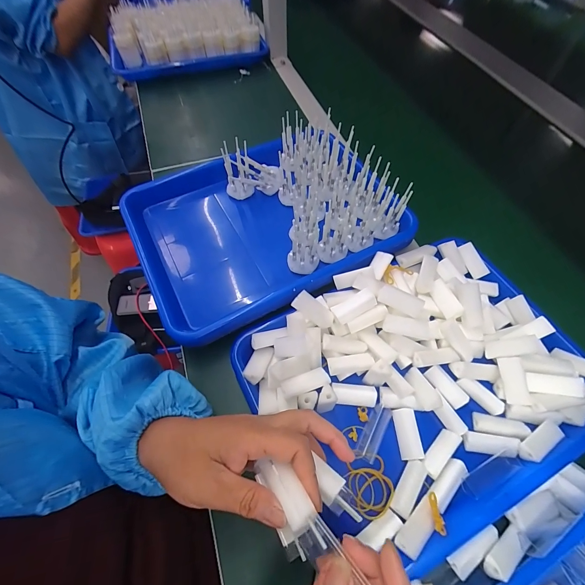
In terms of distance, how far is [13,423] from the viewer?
0.680ft

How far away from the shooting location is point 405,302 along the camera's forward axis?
0.32 m

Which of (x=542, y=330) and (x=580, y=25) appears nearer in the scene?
(x=542, y=330)

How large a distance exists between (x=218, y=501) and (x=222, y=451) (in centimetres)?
2.9

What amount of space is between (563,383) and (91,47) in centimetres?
118.7

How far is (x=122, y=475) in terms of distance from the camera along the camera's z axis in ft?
0.74

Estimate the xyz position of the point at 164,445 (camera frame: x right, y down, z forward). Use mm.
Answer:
(-91, 108, 214)

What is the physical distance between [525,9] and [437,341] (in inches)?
56.50

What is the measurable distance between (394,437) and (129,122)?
1.08 m

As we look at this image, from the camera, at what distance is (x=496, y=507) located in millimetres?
255

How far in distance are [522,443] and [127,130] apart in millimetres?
1182

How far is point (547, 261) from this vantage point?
133.8 cm

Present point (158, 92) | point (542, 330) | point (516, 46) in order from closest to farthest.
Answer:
point (542, 330), point (158, 92), point (516, 46)

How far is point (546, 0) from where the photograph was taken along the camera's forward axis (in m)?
0.99

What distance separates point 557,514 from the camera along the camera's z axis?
0.852 ft

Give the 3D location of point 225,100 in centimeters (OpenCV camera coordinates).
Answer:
(-14.3, -40.9, 64.0)

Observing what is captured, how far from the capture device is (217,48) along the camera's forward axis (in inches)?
23.43

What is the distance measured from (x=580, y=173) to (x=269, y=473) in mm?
1604

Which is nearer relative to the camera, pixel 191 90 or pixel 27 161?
pixel 191 90

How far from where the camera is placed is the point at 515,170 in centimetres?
125.7

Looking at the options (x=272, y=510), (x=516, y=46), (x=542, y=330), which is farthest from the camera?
(x=516, y=46)

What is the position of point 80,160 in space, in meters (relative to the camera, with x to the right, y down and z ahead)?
(-0.661, -0.412, 0.941)
